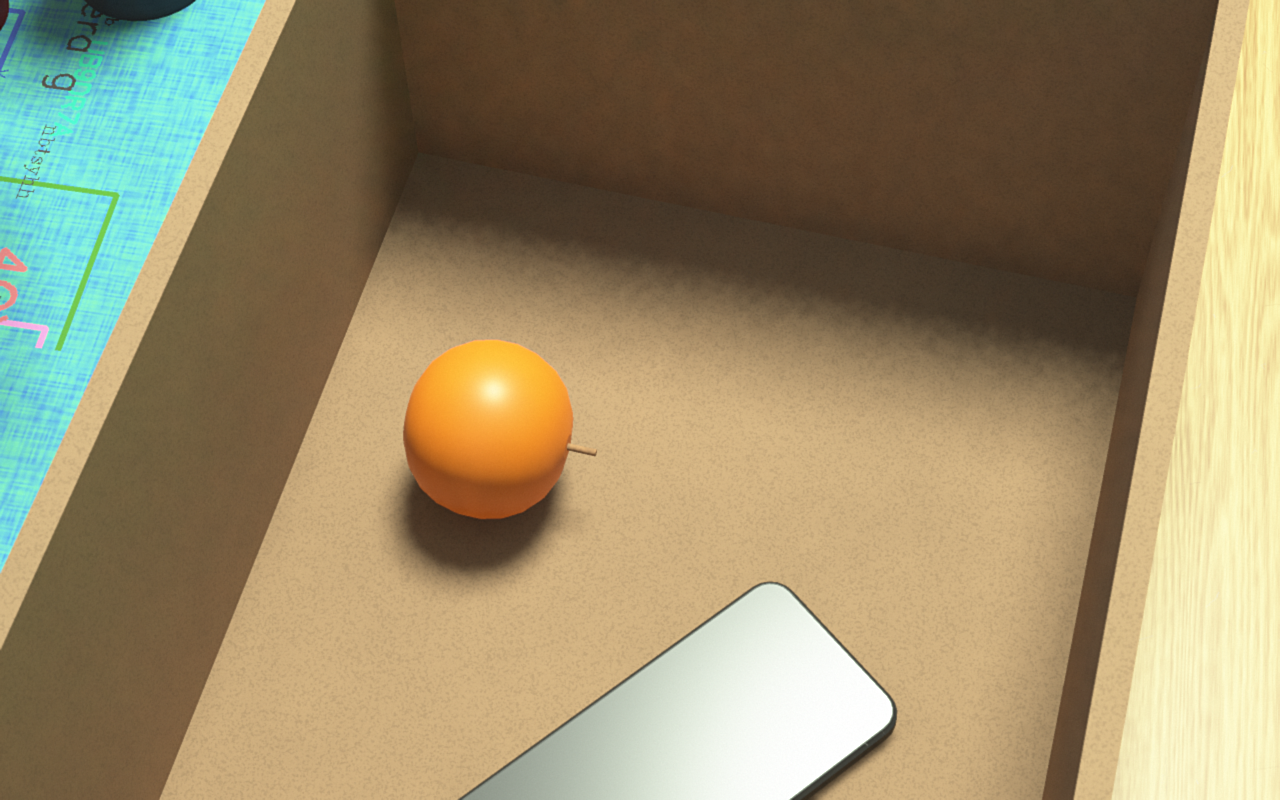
The distance from the surface at x=912, y=61 to the surface at x=745, y=681 is 0.218m.
Looking through the camera, the surface at x=912, y=61 is about 0.809m away.
The straight-line distance between the surface at x=659, y=614 and the surface at x=1073, y=391 is 0.175m.
Comparing the surface at x=1236, y=118 with the surface at x=745, y=681, the object at greater depth is the surface at x=1236, y=118.
